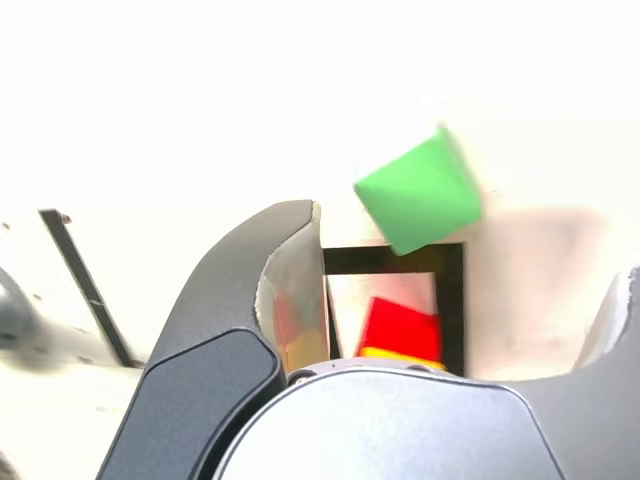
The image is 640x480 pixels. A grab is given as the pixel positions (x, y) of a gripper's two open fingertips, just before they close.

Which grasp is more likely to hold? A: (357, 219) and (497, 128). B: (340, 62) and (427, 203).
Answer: A

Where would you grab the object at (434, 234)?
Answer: [[393, 98], [439, 248]]

